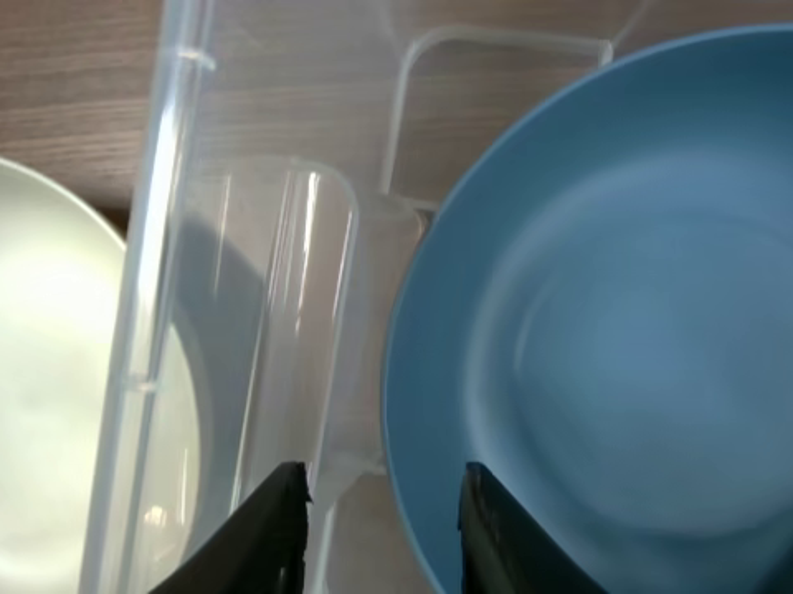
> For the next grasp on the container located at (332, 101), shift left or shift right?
Left.
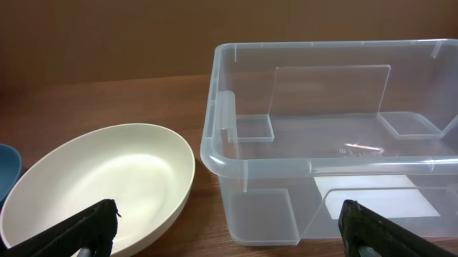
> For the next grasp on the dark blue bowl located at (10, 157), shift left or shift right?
Left.
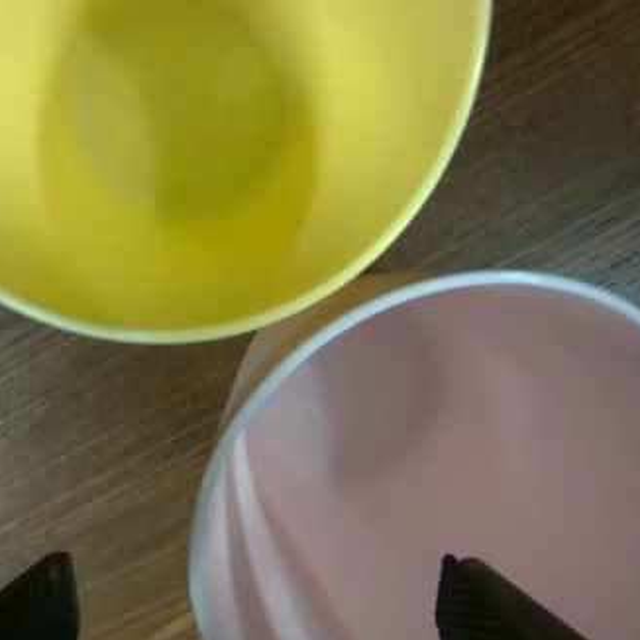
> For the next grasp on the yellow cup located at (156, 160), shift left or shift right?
Left.
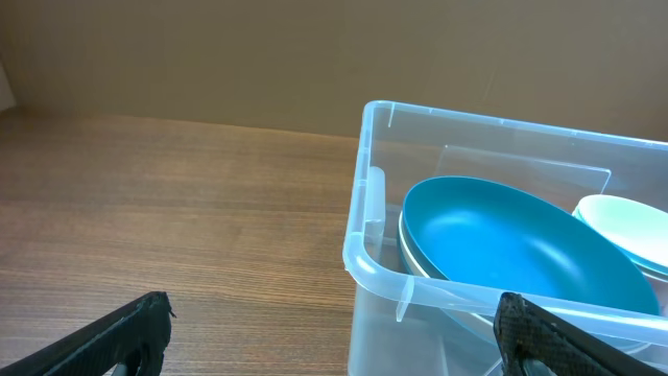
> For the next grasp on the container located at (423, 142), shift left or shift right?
Right.
